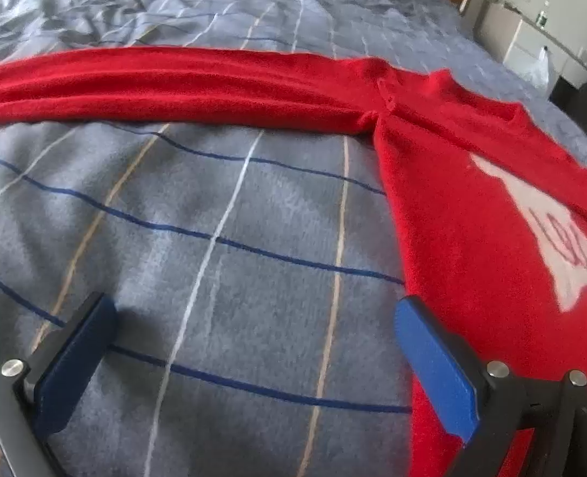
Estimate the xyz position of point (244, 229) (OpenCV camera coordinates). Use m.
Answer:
(-0.020, -0.004, 0.135)

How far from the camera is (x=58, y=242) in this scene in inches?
4.14

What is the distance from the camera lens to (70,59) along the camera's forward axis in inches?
7.10

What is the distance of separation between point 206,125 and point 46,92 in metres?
0.114

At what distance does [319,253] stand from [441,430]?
86mm

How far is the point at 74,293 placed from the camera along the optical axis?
97 millimetres

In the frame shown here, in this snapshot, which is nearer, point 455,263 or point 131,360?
point 131,360

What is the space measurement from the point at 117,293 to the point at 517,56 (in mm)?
1961

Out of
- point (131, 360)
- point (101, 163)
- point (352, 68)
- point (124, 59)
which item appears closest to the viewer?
point (131, 360)

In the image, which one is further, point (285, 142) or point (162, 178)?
point (285, 142)

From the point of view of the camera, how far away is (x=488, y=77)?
538 millimetres

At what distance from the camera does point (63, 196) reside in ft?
0.387

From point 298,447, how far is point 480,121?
334mm

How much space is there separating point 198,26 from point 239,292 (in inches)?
12.83

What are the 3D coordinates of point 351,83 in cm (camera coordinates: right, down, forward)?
(5.4, -13.5, 26.8)

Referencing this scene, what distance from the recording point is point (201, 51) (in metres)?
0.233

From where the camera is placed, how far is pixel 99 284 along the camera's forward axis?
0.336ft

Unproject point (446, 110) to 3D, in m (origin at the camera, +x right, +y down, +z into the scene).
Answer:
(0.157, -0.123, 0.293)

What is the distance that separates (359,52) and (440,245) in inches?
12.72

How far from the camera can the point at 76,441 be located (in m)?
0.074

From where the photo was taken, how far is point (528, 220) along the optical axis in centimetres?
19.9

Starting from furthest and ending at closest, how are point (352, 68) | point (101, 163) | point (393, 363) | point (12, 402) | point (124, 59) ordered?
point (352, 68)
point (124, 59)
point (101, 163)
point (393, 363)
point (12, 402)

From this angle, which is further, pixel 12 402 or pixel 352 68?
pixel 352 68
